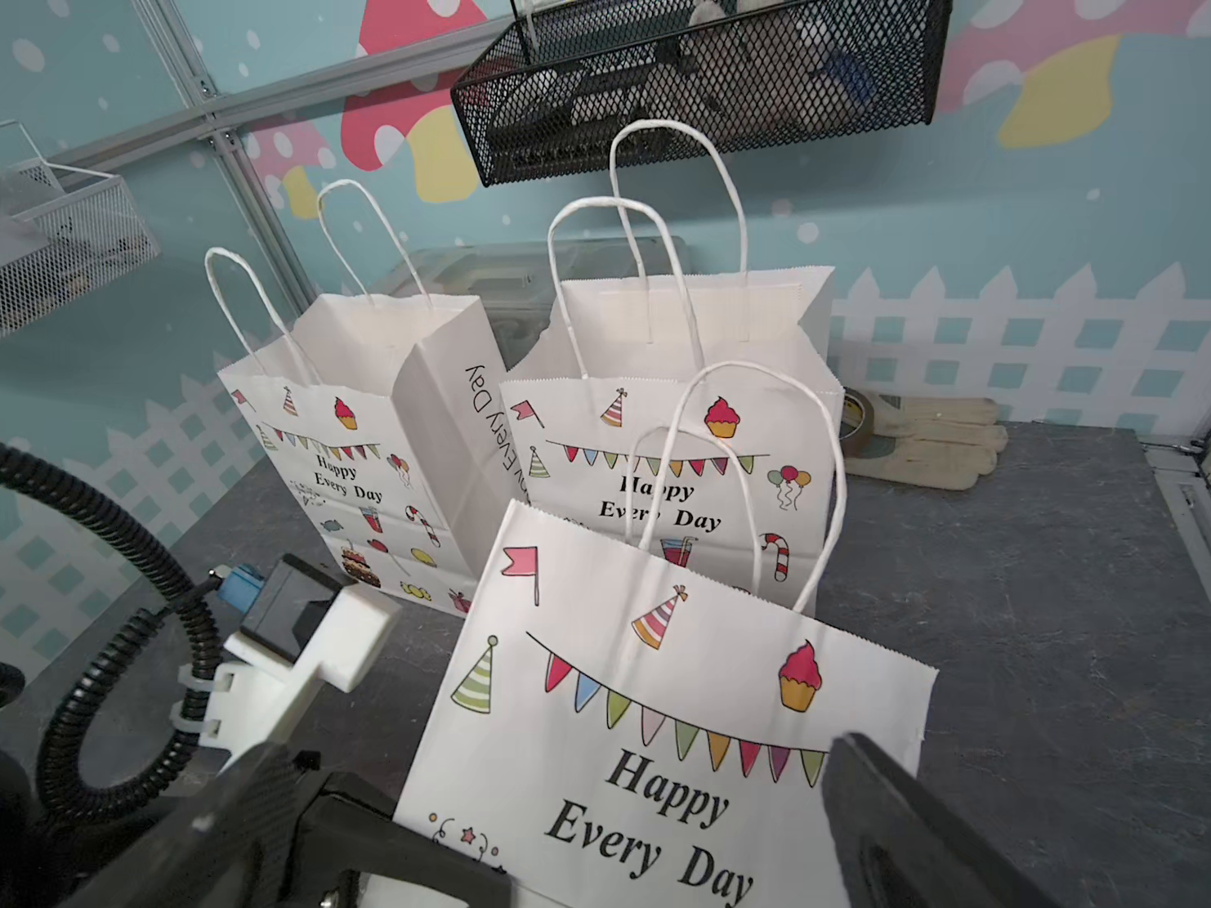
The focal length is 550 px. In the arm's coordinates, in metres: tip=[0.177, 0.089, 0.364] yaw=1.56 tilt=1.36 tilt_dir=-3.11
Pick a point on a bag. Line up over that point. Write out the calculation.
Bag: at (641, 713)
Going straight down, the gripper lands: below the picture
Gap right in the picture ≈ 0.011 m
Gap up in the picture ≈ 0.072 m
Picture right, in the arm's axes = (cos(yaw), sin(yaw)) = (cos(1.56), sin(1.56)) = (0.011, 1.000)
Picture up, in the arm's axes = (-sin(yaw), cos(yaw)) = (-1.000, 0.011)
Move = gap right × picture right + gap up × picture up = 0.011 × (0.011, 1.000) + 0.072 × (-1.000, 0.011) = (-0.072, 0.012) m
Target = tip + move = (0.177, 0.089) + (-0.072, 0.012) = (0.105, 0.101) m
Distance to move = √((-0.072)² + 0.012²) = 0.073 m
Lined up before the move (within 0.02 m)? 0.073 ≥ 0.02, so no
